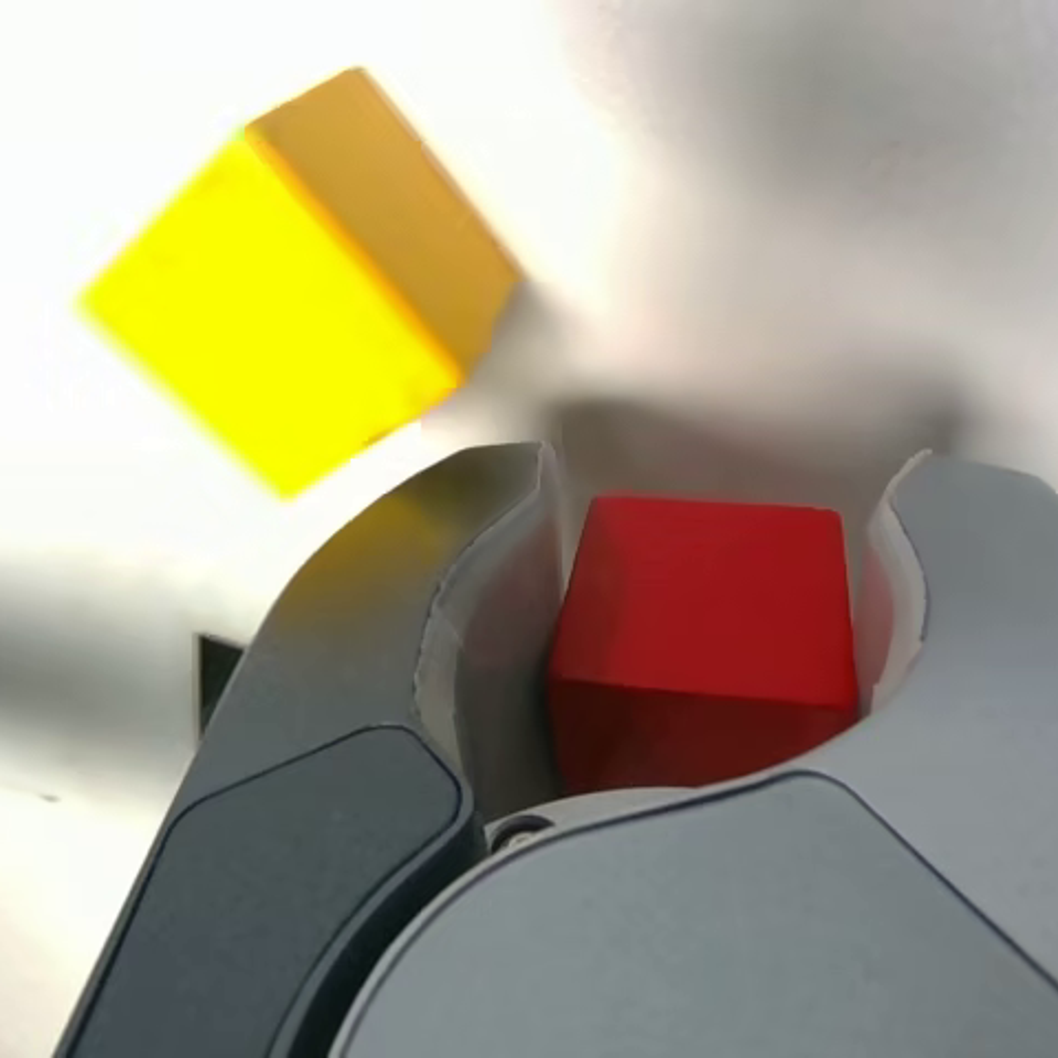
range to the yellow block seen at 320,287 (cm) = 11.1
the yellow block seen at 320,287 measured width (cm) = 5.4
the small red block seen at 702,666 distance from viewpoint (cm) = 10.7
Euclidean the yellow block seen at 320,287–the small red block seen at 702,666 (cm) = 6.9
